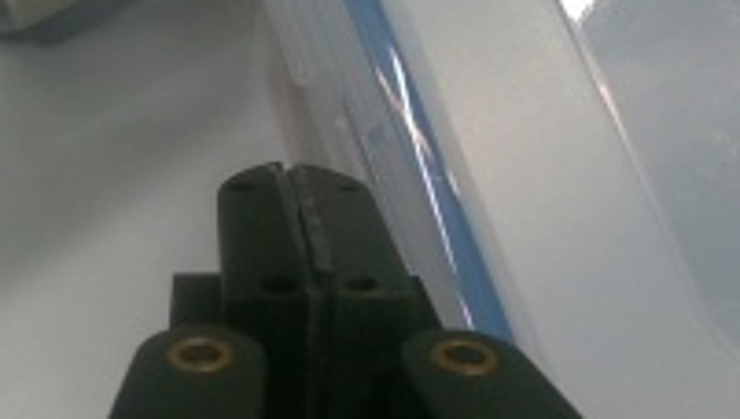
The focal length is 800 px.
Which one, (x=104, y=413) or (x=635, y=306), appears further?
(x=635, y=306)

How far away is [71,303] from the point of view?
0.465ft

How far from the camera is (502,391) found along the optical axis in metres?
0.076

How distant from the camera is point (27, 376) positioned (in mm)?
135

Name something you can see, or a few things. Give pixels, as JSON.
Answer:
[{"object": "clear plastic container", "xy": [627, 126]}]

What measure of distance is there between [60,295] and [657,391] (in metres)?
0.115

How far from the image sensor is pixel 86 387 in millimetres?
137

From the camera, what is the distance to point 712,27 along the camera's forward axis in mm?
195

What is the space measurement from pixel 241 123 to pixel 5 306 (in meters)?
0.059

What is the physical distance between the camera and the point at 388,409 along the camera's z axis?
0.084m

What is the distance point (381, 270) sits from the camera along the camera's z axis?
0.305ft

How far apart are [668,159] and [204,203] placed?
0.324 ft

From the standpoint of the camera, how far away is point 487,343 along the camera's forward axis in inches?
3.31

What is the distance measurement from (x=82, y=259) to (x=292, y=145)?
0.048m

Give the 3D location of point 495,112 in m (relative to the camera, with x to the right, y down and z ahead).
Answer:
(0.025, -0.020, 0.173)

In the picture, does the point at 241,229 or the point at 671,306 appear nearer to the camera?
the point at 241,229

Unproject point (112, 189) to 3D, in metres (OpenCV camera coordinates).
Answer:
(-0.051, -0.004, 0.152)
